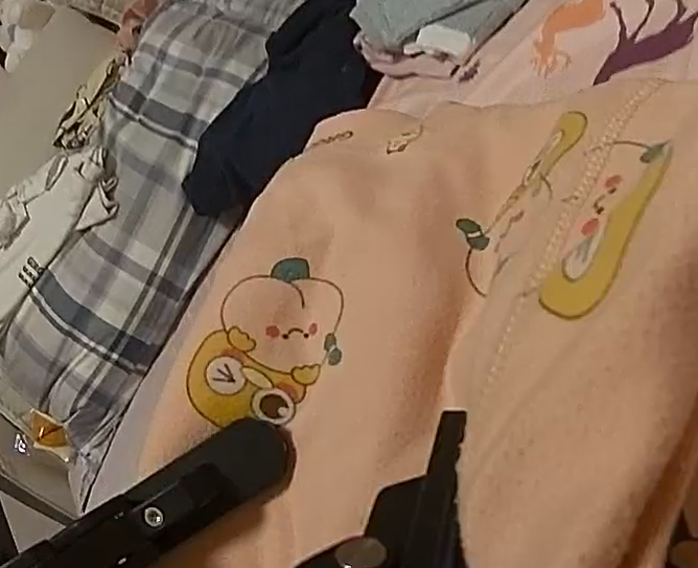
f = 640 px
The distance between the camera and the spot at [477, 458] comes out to 9.3cm.
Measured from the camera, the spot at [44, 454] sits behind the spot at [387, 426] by 72.8cm.
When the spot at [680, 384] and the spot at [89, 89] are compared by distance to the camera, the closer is the spot at [680, 384].
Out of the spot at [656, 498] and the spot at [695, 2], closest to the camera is the spot at [656, 498].
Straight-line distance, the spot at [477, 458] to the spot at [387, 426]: 5.0cm.
